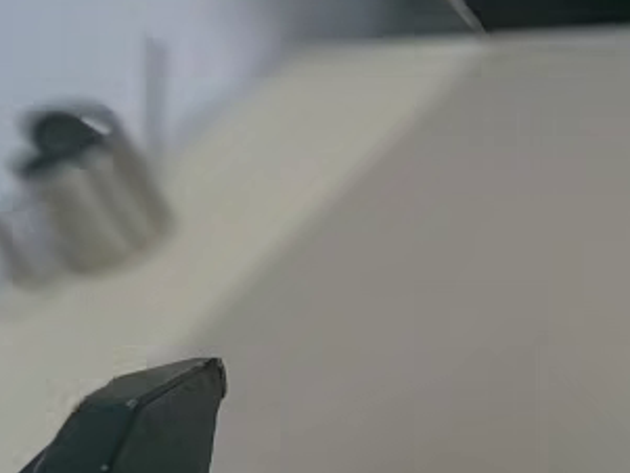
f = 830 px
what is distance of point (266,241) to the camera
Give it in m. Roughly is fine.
Maybe 0.50 meters.
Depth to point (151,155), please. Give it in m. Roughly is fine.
Maybe 0.71 meters.
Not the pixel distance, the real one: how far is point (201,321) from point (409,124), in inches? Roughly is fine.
~8 inches
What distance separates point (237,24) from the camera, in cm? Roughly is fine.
About 79 centimeters.
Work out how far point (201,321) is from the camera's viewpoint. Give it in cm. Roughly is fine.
46 centimeters or so.
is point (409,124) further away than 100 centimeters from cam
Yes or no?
No.
